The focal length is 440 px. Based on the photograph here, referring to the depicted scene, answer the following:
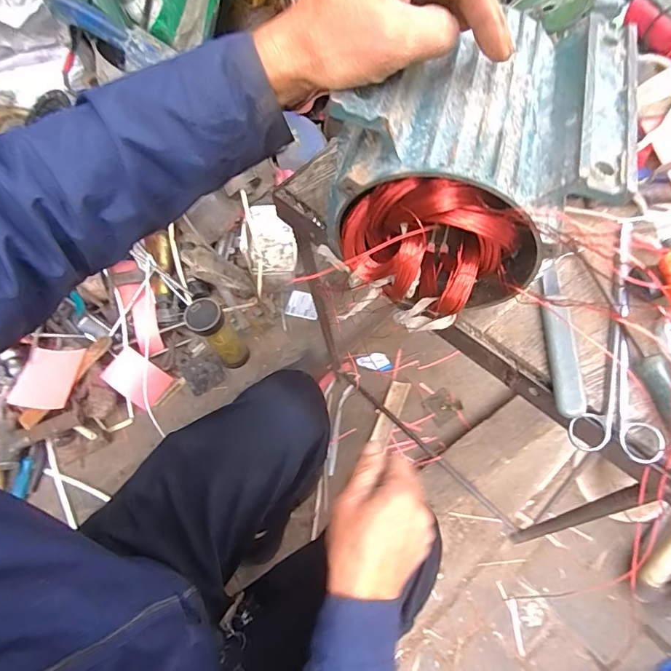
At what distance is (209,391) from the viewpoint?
3.026 feet

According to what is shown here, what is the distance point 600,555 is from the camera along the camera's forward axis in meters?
0.993

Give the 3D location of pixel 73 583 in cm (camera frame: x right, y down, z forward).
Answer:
(-15.5, 14.8, 25.8)

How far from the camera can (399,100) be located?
0.949ft

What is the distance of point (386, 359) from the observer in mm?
1085

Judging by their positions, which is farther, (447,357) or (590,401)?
(447,357)

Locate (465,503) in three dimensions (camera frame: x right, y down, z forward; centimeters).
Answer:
(27.8, 36.1, 90.4)

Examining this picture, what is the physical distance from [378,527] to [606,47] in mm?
409

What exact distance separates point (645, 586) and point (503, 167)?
1041 millimetres

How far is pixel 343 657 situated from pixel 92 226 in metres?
0.353

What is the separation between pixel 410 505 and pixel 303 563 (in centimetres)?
29.8

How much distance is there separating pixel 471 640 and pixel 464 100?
3.572ft

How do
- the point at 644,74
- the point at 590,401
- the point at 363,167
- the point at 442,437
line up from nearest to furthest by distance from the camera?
the point at 363,167 < the point at 590,401 < the point at 644,74 < the point at 442,437

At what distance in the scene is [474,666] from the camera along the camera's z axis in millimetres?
921

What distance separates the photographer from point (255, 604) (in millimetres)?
540

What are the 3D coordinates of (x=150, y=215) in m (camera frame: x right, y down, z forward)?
(-0.137, -0.089, 0.332)

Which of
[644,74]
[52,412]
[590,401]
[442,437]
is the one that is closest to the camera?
[590,401]

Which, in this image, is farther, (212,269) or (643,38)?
(212,269)

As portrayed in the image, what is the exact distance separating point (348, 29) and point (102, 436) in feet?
2.922

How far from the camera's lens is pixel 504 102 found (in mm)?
310

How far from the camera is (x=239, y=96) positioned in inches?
11.00

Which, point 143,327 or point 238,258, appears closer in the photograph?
point 143,327

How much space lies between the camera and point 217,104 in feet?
0.921
